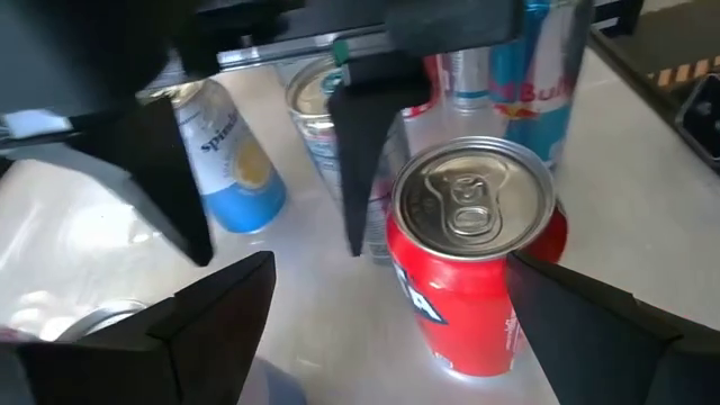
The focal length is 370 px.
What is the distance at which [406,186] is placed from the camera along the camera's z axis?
138mm

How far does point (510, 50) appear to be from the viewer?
0.646 feet

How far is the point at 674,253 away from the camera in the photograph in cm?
21.7

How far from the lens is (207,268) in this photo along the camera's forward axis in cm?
29.9

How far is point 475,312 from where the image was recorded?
130 mm

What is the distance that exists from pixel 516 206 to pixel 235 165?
0.648ft

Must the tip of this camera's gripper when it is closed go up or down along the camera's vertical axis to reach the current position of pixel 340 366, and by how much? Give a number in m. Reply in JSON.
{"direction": "down", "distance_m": 0.081}

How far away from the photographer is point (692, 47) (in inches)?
57.17

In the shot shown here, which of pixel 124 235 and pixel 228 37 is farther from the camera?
pixel 124 235

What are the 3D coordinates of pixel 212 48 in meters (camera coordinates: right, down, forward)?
(-0.047, -0.049, 0.112)

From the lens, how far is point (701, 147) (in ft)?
0.79

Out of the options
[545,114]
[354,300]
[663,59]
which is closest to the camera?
[545,114]

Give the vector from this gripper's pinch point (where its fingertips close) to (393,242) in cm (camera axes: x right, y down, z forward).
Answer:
(0.1, -0.5, 2.5)

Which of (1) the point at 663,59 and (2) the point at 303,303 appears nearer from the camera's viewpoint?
(2) the point at 303,303

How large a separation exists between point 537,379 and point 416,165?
143 mm

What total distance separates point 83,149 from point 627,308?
6.14 inches

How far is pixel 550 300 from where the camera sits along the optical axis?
0.280 ft

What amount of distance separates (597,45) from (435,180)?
1.055 feet

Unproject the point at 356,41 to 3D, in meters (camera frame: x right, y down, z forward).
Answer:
(-0.002, -0.047, 0.103)

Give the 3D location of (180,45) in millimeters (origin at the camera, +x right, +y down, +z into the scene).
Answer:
(-55, -48, 109)

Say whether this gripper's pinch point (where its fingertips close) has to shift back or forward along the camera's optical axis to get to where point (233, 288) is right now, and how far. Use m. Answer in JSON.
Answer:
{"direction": "back", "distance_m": 0.030}

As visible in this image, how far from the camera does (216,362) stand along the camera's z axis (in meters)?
0.07

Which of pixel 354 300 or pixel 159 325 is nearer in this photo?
pixel 159 325

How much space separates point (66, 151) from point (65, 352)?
0.341 ft

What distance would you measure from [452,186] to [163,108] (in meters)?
0.13

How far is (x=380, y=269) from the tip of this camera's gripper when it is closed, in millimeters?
153

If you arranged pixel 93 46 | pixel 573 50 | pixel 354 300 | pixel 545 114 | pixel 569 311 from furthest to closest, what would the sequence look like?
pixel 354 300, pixel 545 114, pixel 573 50, pixel 569 311, pixel 93 46
